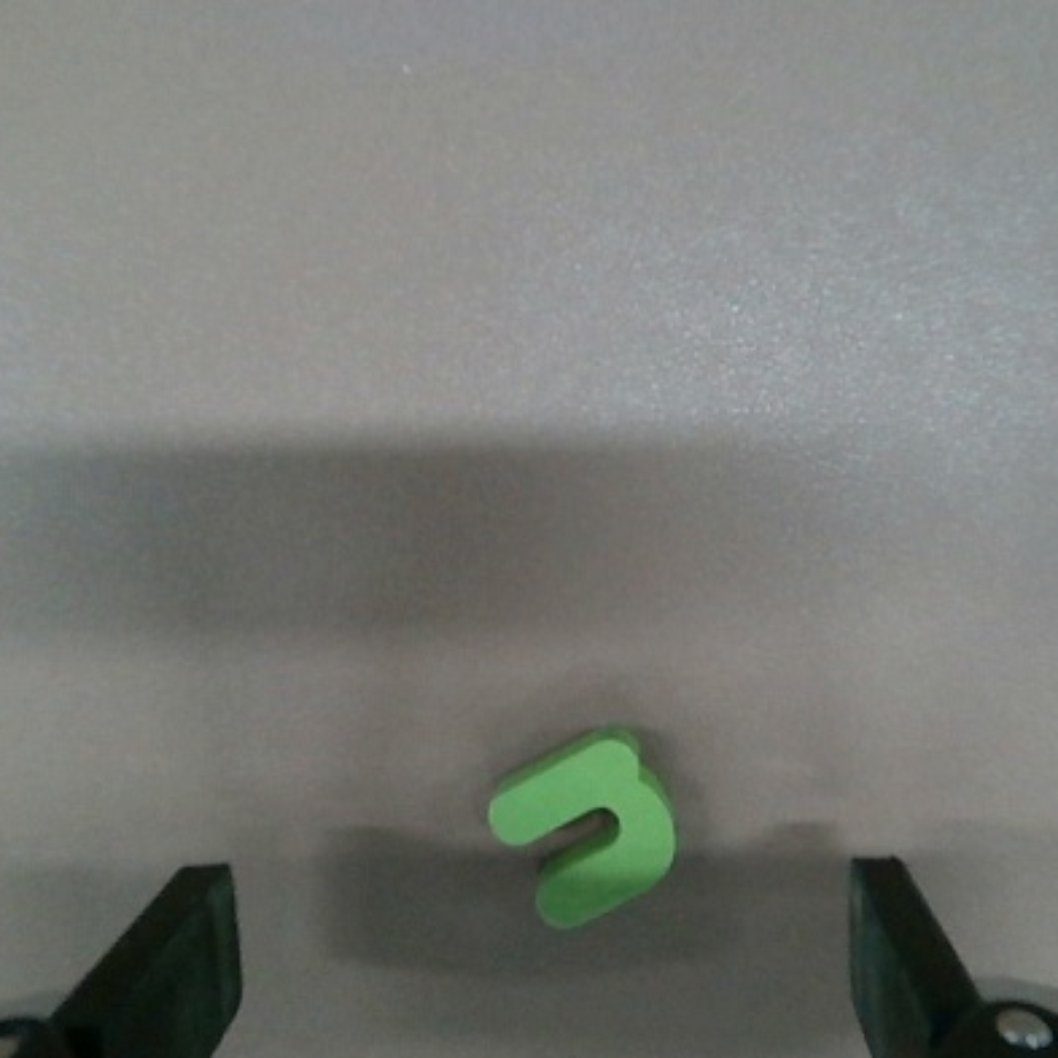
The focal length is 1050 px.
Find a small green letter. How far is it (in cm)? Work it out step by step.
Location: (593, 776)
Edges: (549, 758), (626, 897)
Size in pixels = sqrt((626 - 549)**2 + (897 - 758)**2) = 159 px
Actual size ~ 2.3 cm
Distance = focal length * actual size / size in pixels = 1050 * 2.3 / 159 = 15.2 cm
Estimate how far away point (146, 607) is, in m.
0.16
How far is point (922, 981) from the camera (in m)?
0.12
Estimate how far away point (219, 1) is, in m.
0.15
